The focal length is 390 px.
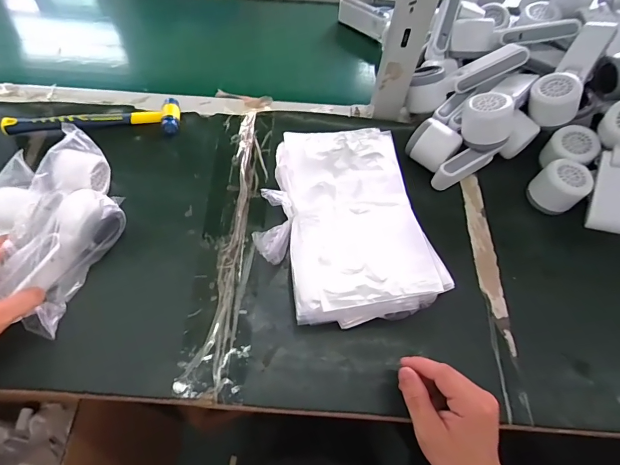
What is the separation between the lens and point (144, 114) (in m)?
0.551

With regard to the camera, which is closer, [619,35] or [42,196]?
[42,196]

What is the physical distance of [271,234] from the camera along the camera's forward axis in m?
0.477

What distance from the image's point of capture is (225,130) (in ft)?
1.888

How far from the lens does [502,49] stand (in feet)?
1.874

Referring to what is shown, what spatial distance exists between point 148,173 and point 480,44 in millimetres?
522

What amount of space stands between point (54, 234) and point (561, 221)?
0.625 m

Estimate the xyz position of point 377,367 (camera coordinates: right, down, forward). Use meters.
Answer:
(0.073, 0.148, 0.431)

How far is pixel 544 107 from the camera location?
54.5 centimetres

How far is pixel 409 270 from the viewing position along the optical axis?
17.09 inches

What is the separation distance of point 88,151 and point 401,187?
388mm

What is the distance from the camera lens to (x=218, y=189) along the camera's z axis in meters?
0.526

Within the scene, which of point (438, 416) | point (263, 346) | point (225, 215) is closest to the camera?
point (438, 416)

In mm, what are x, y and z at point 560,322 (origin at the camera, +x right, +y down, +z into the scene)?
(288, 104, 466)

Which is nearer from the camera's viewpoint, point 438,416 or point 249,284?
point 438,416

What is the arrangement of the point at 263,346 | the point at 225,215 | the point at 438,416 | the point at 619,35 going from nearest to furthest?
the point at 438,416
the point at 263,346
the point at 225,215
the point at 619,35

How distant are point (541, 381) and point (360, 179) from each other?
0.296 metres

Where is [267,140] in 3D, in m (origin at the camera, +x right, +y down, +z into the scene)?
(-0.063, -0.132, 0.557)

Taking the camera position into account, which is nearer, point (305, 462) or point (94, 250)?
point (94, 250)

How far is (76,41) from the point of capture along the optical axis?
1.838 metres

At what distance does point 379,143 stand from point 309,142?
90 millimetres

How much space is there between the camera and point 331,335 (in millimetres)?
433

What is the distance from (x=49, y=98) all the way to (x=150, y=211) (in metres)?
0.280
